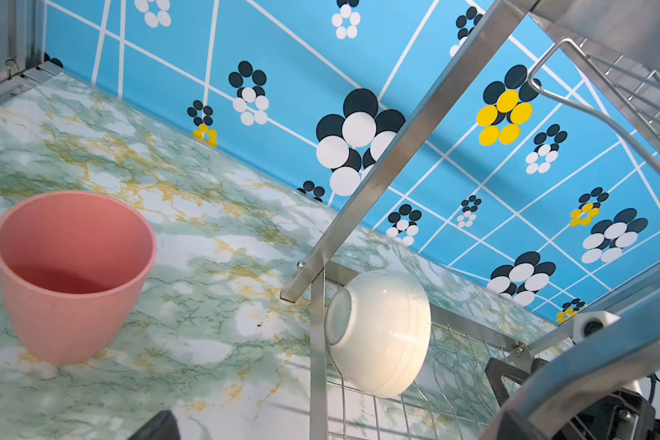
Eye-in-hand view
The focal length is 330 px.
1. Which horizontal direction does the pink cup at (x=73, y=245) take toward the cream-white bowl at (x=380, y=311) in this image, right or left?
right
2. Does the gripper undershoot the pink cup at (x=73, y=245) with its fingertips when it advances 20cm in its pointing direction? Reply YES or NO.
NO
